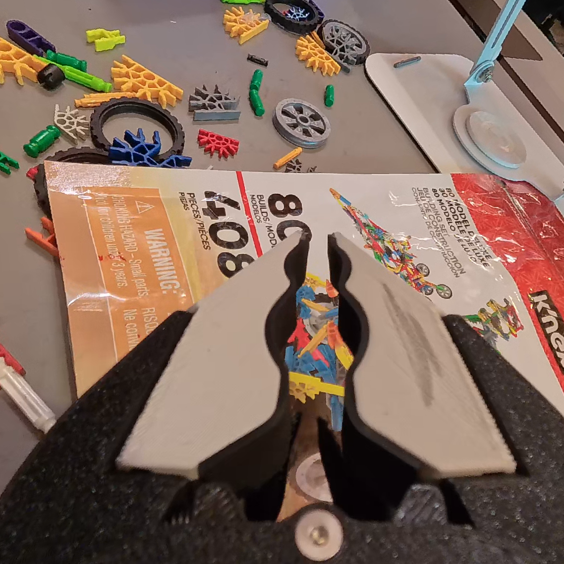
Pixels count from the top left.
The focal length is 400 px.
### please estimate depth for pixel (47, 460)
Approximately 2.7 in.

### is pixel (473, 115) further away than 9.8 in from cam
yes

### How far is pixel (166, 266) from where the picture was taken?
It's roughly 6.8 in from the lens.

### i need the depth for pixel (31, 25)
Around 9.2 in.

### which one is more distant pixel (68, 344) or pixel (190, 64)
pixel (190, 64)

